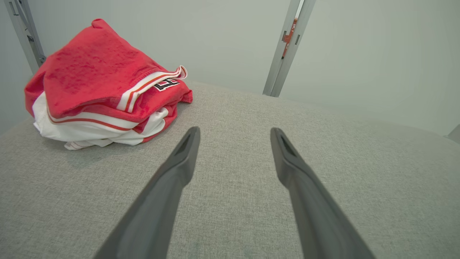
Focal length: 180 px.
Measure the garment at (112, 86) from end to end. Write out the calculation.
Physical span ≈ 15.3 cm
Edges: (76, 149), (135, 48)
Span in pixels = √((135 − 76)² + (149 − 48)²) = 117 px
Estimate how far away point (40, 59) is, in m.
0.72
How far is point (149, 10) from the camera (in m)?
0.62
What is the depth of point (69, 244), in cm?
14.5
